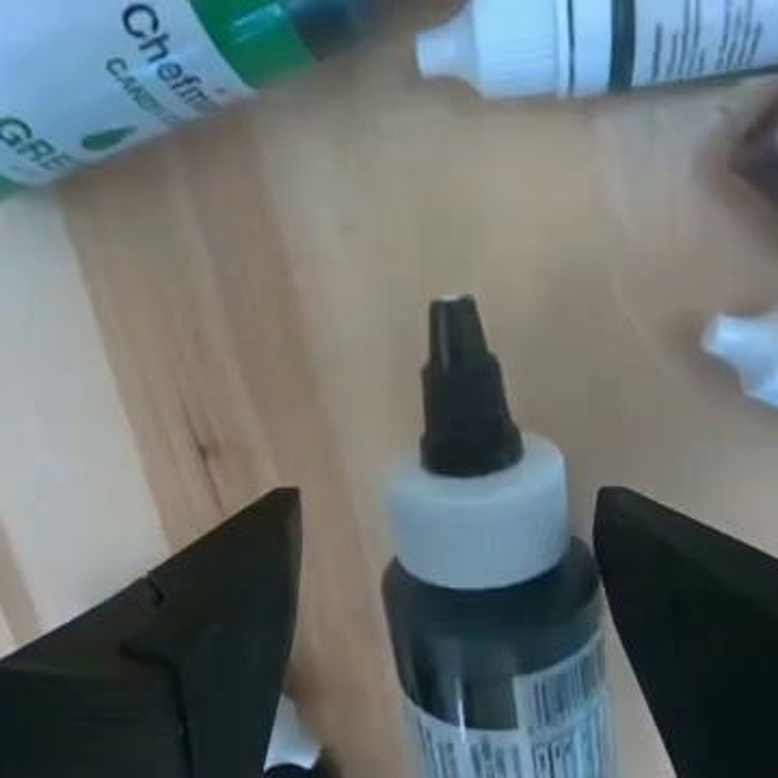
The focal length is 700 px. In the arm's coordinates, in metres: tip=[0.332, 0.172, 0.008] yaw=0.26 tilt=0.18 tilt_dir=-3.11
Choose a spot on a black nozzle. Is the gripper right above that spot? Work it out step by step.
Black nozzle: at (467, 411)
Where the gripper would land: (449, 511)
Error right in the image ≈ 0.003 m
Error up in the image ≈ 0.018 m
Image right, in the arm's axes = (cos(yaw), sin(yaw)) = (cos(0.26), sin(0.26)) = (0.966, 0.257)
Image up, in the arm's axes = (-sin(yaw), cos(yaw)) = (-0.257, 0.966)
Move = error right * image right + error up * image up = 0.003 * (0.966, 0.257) + 0.018 * (-0.257, 0.966) = (-0.002, 0.018) m
New position = tip + move = (0.332, 0.172) + (-0.002, 0.018) = (0.330, 0.190) m
Length of the move = sqrt((-0.002)^2 + 0.018^2) = 0.018 m
Lined up (within 0.02 m)? 0.018 < 0.02, so yes
